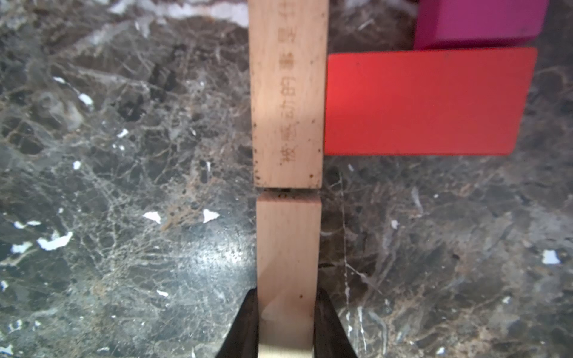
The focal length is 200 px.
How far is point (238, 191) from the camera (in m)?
0.090
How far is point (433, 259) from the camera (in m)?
0.090
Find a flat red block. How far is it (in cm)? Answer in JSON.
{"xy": [425, 101], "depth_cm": 6.3}
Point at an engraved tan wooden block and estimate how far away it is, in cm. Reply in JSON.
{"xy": [286, 93], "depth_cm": 6.6}
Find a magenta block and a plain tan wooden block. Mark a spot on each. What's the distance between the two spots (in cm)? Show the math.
Magenta block: at (477, 21), depth ~ 5.8 cm
Plain tan wooden block: at (288, 248), depth ~ 7.8 cm
Difference across the image ~ 8.6 cm
Depth difference = 7.8 - 5.8 = 2.0 cm
Total distance = sqrt(difference across the image**2 + depth difference**2) = sqrt(8.6**2 + 2.0**2) = 8.8 cm
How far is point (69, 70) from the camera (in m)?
0.084
